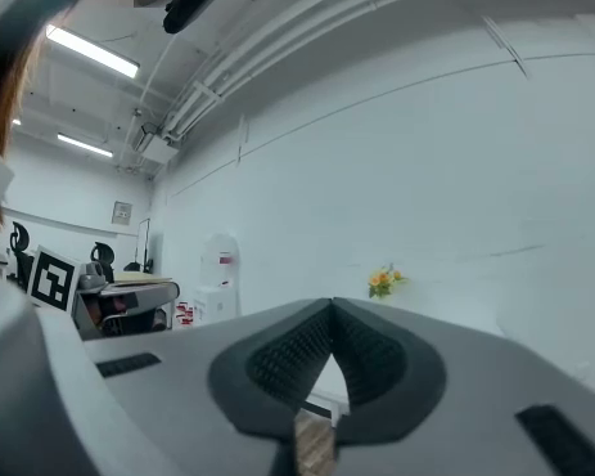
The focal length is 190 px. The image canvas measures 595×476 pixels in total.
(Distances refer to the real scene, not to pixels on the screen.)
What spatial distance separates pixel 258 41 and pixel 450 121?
1415 mm

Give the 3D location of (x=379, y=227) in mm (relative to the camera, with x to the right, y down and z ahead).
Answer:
(405, -46, 901)

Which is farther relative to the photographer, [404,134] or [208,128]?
[208,128]

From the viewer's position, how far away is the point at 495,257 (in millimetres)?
559

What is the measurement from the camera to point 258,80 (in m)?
1.759

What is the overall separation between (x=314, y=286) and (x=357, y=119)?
1.041 metres

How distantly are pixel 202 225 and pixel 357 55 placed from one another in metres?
2.170

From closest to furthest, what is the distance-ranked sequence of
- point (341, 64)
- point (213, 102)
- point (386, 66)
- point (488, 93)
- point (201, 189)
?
point (488, 93) → point (386, 66) → point (341, 64) → point (213, 102) → point (201, 189)

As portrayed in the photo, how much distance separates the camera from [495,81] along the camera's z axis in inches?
18.05

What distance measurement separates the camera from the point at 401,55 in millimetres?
793

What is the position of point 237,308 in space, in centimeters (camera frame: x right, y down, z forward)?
(-48.3, 55.9, 154.3)

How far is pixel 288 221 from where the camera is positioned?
1.286 metres

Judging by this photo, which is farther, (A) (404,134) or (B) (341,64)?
(B) (341,64)

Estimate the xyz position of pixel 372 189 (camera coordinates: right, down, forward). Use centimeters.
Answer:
(38.5, -24.6, 93.1)

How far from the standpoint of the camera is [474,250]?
2.027 ft

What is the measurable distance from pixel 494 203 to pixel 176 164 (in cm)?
401.1

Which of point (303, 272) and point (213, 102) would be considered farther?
point (213, 102)

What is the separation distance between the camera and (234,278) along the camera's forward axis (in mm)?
1594

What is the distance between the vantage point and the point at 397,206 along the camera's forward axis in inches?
33.23

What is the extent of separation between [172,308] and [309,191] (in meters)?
2.360

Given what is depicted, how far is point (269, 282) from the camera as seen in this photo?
4.486 ft

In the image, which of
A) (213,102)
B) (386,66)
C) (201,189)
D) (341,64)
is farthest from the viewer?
(201,189)

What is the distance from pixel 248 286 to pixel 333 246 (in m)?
0.787
